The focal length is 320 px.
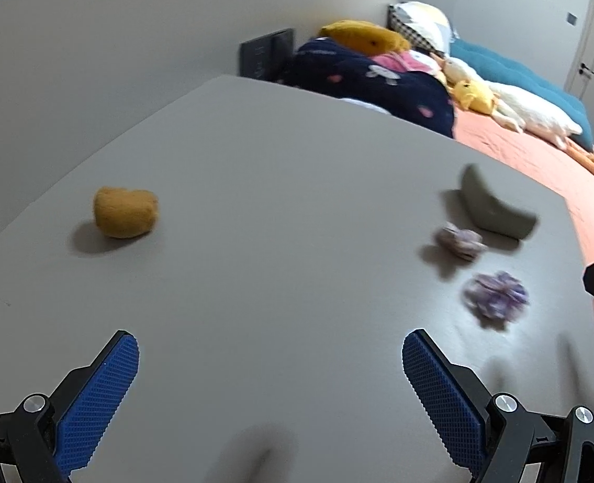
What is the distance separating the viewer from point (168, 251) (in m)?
0.198

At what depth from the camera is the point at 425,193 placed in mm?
267

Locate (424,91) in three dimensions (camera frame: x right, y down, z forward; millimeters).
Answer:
(210, -241, 456)

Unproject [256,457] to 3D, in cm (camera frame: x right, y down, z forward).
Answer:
(-1.7, 9.9, 12.4)

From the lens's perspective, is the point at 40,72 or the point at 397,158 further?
the point at 397,158

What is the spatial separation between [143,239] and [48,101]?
0.516ft

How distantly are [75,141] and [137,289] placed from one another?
0.584 feet

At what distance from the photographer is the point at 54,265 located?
0.179m

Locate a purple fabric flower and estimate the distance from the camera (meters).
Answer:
(497, 296), 0.186 meters

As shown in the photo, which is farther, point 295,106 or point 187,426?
point 295,106

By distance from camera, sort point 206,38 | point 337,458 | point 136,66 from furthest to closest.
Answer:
point 206,38 → point 136,66 → point 337,458

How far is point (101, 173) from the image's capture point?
248 mm

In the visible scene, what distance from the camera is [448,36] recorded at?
56.87 inches

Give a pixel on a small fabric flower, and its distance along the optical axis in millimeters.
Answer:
[459,243], 208 millimeters

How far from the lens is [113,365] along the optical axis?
85mm

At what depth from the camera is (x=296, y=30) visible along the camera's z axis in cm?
54.8

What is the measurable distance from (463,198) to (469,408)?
0.244m

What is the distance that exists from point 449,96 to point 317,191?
16.40 inches

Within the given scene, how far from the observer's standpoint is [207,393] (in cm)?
14.2

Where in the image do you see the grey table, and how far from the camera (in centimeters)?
(245, 285), 18.8 centimeters
